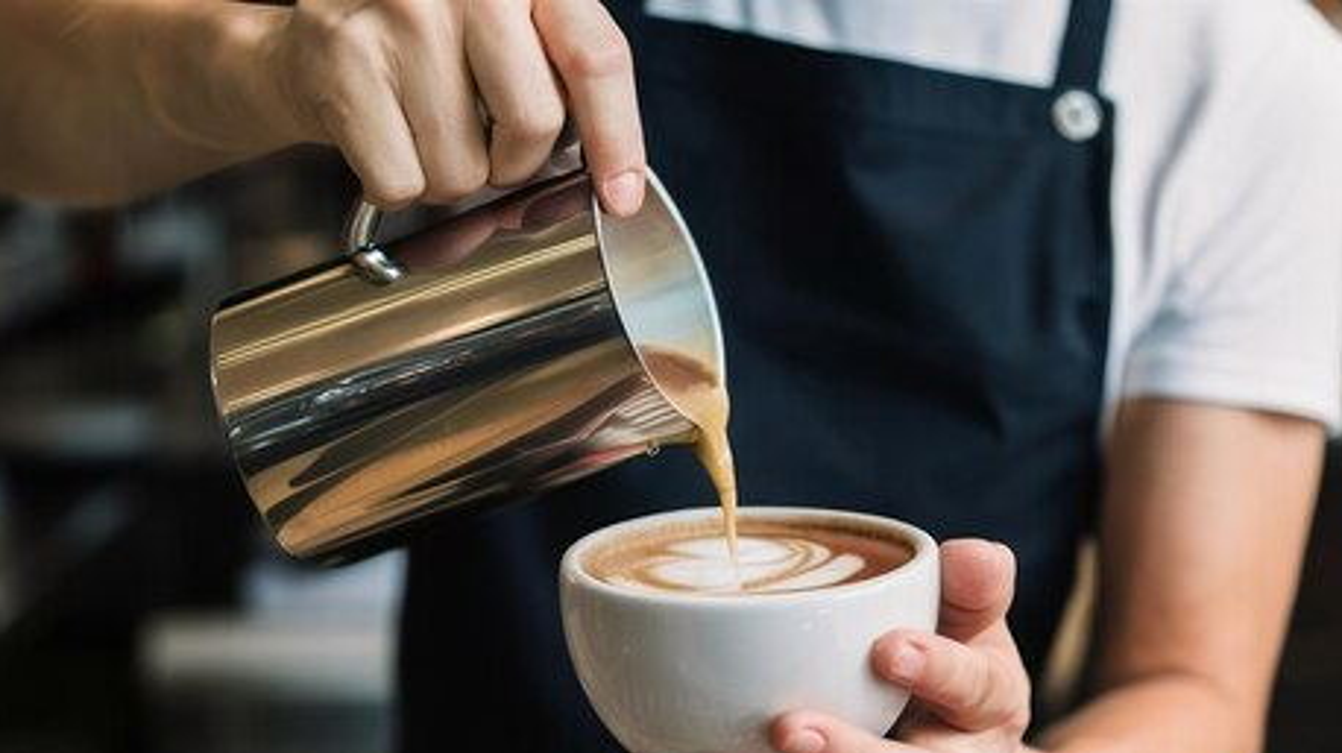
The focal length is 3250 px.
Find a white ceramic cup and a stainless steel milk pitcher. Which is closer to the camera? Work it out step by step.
White ceramic cup: pixel (739, 648), depth ≈ 77.8 cm
Stainless steel milk pitcher: pixel (458, 361), depth ≈ 86.0 cm
Depths: 77.8 < 86.0
Closer: white ceramic cup
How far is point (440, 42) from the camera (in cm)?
81.7
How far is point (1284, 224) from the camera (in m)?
1.067
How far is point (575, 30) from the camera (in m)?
0.818
